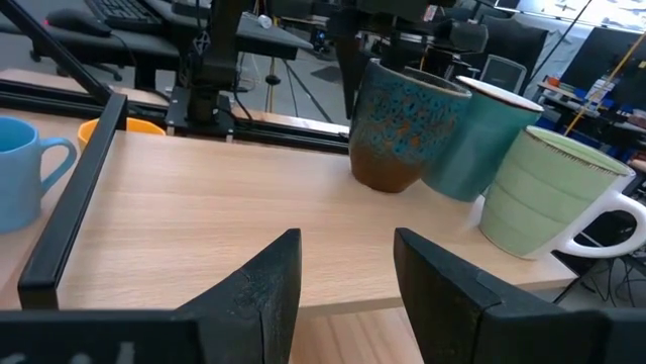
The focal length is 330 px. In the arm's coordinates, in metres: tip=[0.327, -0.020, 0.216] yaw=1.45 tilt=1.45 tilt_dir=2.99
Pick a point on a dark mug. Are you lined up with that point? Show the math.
Dark mug: pixel (405, 127)
Spot straight below the gripper: below the picture
Offset right in the picture ≈ 0.068 m
Offset up in the picture ≈ 0.190 m
Picture right, in the arm's axes = (cos(yaw), sin(yaw)) = (cos(1.45), sin(1.45)) = (0.121, 0.993)
Picture up, in the arm's axes = (-sin(yaw), cos(yaw)) = (-0.993, 0.121)
Move = offset right × picture right + offset up × picture up = 0.068 × (0.121, 0.993) + 0.190 × (-0.993, 0.121) = (-0.180, 0.091) m
Target = tip + move = (0.327, -0.020) + (-0.180, 0.091) = (0.147, 0.071) m
Length of the move = √((-0.180)² + 0.091²) = 0.202 m
Lined up (within 0.02 m)? 0.202 ≥ 0.02, so no
